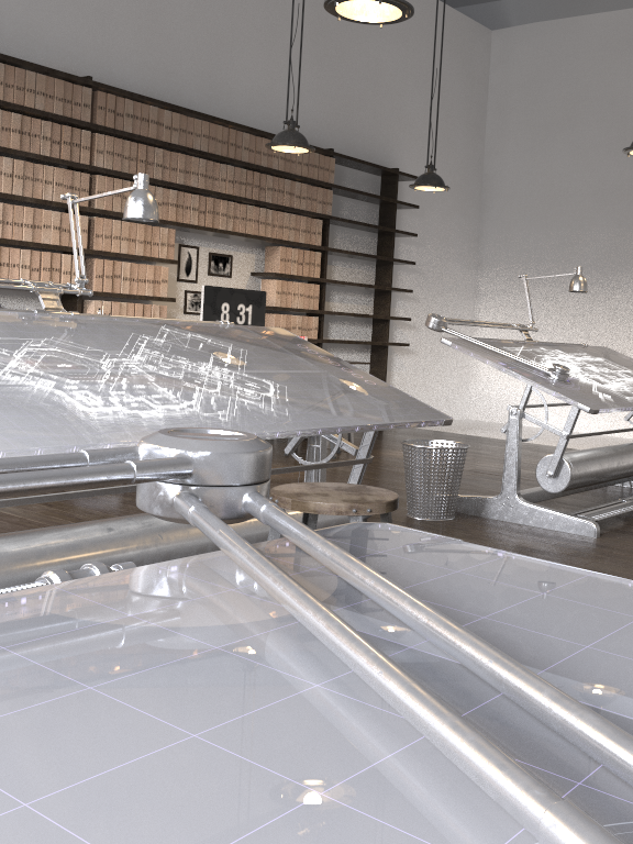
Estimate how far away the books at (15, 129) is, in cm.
598.6
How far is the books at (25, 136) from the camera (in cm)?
604.5
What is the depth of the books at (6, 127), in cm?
593.4
